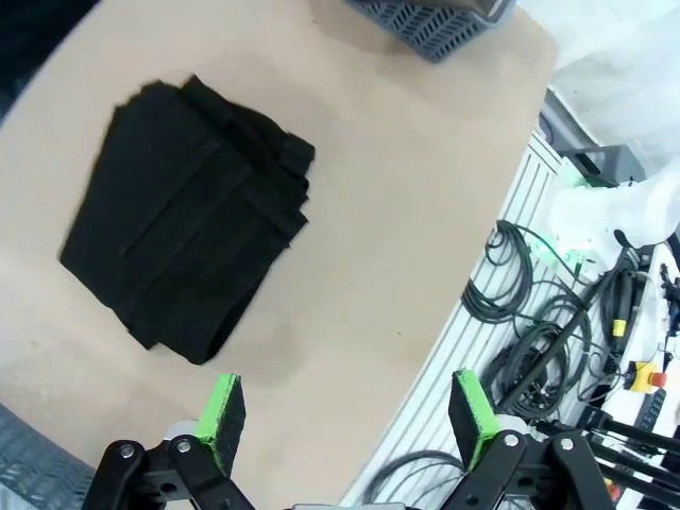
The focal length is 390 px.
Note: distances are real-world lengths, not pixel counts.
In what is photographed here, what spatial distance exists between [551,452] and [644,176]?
1.88 meters

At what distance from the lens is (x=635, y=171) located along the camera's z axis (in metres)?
1.30

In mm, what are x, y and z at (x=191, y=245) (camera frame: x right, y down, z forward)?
(-116, -8, 289)

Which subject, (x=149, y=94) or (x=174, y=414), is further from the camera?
(x=174, y=414)

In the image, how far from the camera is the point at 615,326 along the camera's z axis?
2.363 ft

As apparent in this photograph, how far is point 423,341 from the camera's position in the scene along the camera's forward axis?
44.6cm

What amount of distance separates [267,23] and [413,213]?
291 mm

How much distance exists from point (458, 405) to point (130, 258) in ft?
0.91

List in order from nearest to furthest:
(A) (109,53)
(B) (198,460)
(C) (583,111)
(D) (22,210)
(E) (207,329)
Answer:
(B) (198,460) < (E) (207,329) < (D) (22,210) < (A) (109,53) < (C) (583,111)

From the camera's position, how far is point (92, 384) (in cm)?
33.6

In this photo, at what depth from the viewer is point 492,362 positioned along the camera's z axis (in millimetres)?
646

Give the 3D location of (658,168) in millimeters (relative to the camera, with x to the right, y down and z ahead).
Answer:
(1685, -459, 1473)

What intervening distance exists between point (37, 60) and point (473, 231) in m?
0.68

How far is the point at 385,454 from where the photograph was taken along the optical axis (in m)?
0.59

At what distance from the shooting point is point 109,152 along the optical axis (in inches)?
11.59

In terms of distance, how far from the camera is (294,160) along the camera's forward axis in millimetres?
326

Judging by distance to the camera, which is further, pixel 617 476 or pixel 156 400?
pixel 617 476

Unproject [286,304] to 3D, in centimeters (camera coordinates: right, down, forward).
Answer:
(-5.5, 5.1, 40.0)

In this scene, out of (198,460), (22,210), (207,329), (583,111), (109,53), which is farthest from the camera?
(583,111)

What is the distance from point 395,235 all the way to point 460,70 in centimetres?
25.8

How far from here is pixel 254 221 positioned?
0.29 meters

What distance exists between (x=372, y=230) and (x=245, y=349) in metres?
0.19

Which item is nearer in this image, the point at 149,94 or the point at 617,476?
the point at 149,94
